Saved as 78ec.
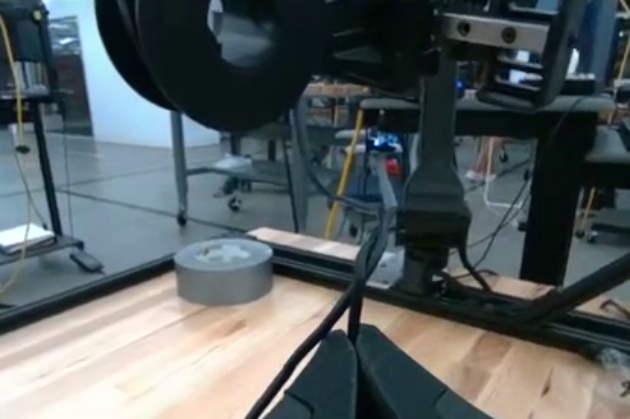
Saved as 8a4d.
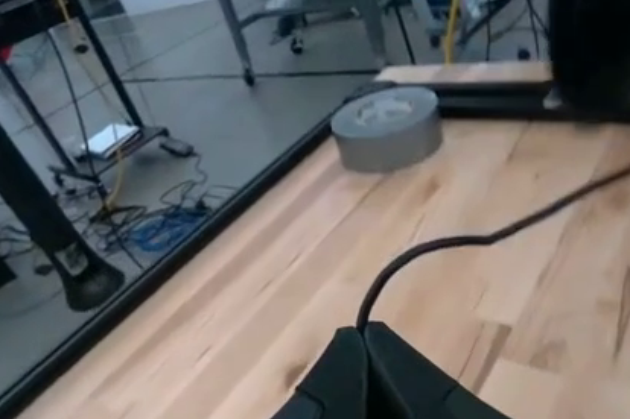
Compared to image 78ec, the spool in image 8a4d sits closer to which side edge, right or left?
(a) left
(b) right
b

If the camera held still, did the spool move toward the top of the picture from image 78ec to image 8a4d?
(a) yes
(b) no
a

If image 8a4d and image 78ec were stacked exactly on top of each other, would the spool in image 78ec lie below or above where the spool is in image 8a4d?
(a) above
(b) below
b

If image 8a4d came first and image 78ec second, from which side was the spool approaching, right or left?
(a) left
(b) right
b

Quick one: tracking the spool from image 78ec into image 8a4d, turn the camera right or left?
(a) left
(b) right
b

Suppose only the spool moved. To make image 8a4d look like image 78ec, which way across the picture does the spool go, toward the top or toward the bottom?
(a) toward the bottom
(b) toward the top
a

